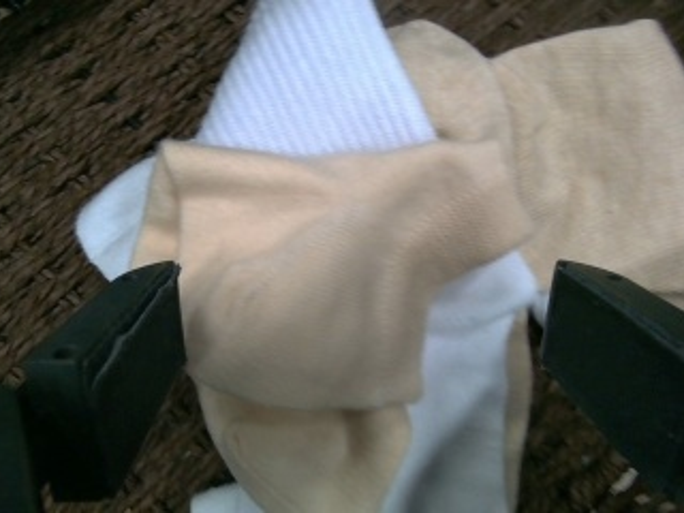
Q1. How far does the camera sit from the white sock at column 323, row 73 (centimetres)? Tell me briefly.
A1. It's about 12.0 cm away.

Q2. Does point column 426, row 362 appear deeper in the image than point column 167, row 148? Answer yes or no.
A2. Yes.

